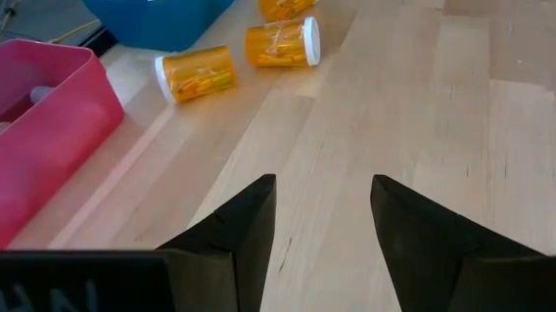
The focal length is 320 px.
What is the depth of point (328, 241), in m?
0.207
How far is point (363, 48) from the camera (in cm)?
34.1
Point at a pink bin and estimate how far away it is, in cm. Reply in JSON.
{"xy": [29, 159], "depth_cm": 23.5}
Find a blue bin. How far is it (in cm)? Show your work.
Location: (162, 24)
Edge pixels: (86, 5), (229, 5)
Apparent size = 229 - 86 = 143 px
True size ≈ 16.9 cm
Distance = focal length * true size / apparent size = 320 * 16.9 / 143 = 37.8 cm
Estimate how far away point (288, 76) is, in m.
0.324
